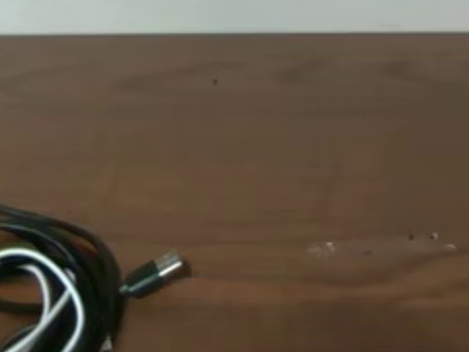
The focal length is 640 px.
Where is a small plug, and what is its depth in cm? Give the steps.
Location: (165, 268)
Edges: (122, 293), (182, 260)
Apparent size = sqrt((182 - 122)^2 + (293 - 260)^2) = 68 px
True size ≈ 3.4 cm
Depth = focal length * true size / apparent size = 640 * 3.4 / 68 = 32.0 cm
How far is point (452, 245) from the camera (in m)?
0.355
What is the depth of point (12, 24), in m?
0.606
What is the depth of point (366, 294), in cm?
32.6
